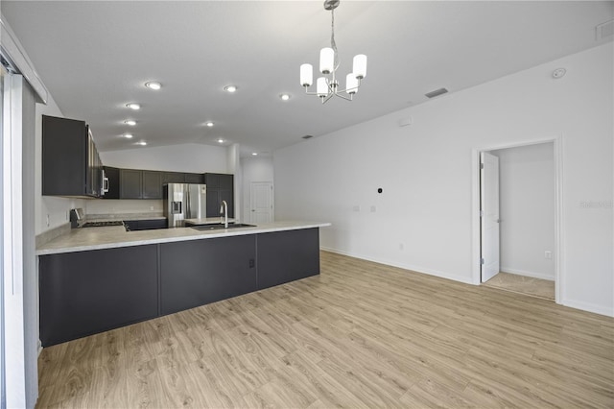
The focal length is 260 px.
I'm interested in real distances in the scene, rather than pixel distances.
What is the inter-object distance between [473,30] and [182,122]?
446 cm

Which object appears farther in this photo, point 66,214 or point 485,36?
point 66,214

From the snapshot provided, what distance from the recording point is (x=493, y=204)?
4.24 metres

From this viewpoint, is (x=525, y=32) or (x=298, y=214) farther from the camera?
(x=298, y=214)

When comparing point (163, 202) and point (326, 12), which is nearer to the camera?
point (326, 12)

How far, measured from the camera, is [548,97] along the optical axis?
10.7ft

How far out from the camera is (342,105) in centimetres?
446

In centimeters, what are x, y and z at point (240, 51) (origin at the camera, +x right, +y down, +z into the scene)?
(-64, -148, 254)

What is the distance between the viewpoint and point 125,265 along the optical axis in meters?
2.71

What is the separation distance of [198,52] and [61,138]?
149 centimetres

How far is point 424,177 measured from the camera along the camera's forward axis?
452 centimetres

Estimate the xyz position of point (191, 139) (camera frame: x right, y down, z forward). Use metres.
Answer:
(-2.91, -1.63, 6.63)

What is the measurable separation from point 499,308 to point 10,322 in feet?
14.1

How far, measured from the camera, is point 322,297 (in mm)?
3463

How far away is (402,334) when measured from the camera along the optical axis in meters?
2.50

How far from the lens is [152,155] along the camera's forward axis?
684 cm

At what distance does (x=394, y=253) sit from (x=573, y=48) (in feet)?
11.9

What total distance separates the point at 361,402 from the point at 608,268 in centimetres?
324

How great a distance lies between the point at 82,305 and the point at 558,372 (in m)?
4.01

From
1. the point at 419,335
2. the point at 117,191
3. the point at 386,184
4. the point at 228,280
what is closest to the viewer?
the point at 419,335

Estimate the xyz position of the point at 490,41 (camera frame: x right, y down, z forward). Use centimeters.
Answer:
(190, -169, 273)

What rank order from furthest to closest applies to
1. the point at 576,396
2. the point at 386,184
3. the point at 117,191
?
the point at 117,191, the point at 386,184, the point at 576,396

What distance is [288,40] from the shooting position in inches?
98.0
